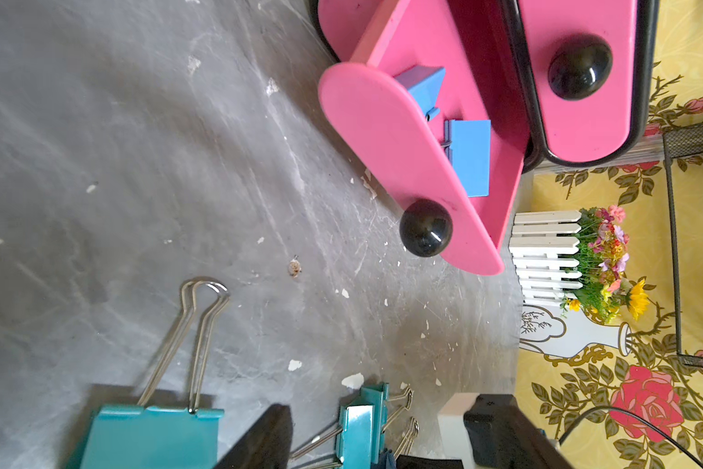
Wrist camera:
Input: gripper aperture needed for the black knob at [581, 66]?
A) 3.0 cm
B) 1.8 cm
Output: A) 3.0 cm
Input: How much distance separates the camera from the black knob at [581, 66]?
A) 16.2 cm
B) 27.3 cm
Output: A) 16.2 cm
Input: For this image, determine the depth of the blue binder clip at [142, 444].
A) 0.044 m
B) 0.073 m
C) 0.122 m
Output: C) 0.122 m
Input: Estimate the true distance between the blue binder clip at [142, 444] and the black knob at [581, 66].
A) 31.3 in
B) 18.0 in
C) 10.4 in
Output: C) 10.4 in
